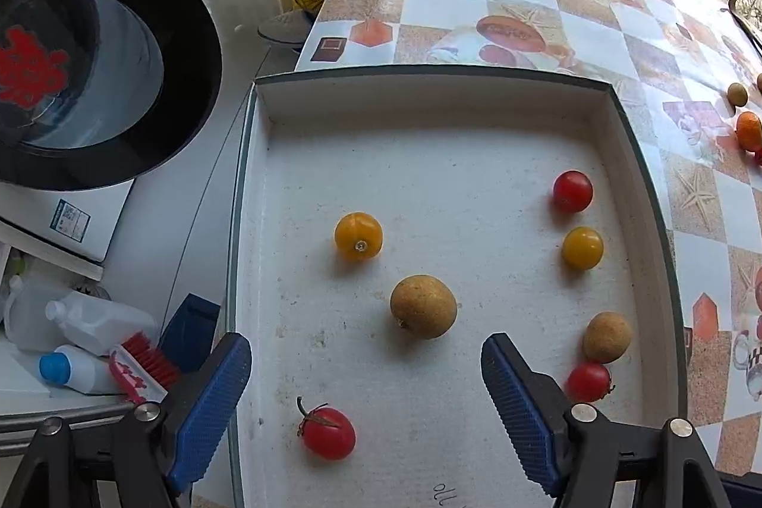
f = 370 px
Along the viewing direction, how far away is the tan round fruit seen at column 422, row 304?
14.5cm
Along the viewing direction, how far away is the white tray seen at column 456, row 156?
19.2cm
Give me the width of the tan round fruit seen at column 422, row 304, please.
2.9cm
